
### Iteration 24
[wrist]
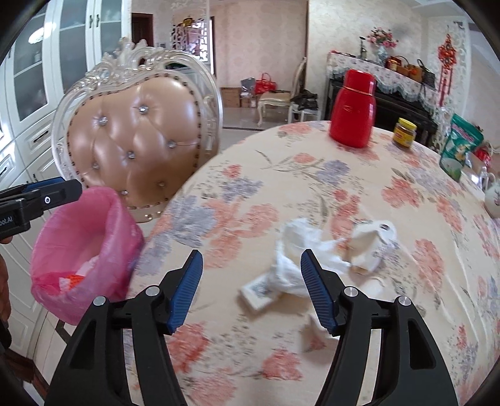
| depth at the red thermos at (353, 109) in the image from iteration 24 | 43 cm. |

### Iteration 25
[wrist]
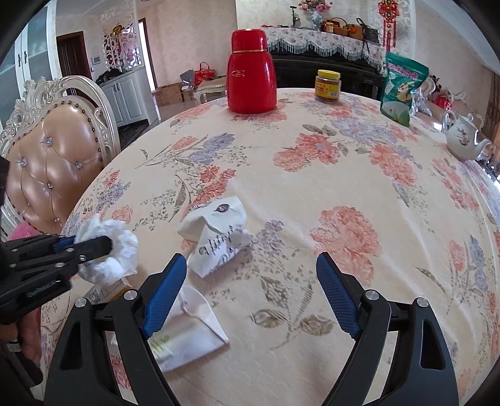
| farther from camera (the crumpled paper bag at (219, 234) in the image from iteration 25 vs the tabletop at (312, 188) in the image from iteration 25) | The tabletop. |
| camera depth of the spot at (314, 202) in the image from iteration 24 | 32 cm. |
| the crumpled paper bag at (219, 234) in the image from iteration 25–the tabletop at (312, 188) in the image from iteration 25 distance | 16 cm. |
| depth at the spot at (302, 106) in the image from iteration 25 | 50 cm. |
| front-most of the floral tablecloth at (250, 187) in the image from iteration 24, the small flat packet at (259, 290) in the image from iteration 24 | The small flat packet. |
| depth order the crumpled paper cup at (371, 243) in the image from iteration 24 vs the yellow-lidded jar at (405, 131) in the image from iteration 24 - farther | The yellow-lidded jar. |
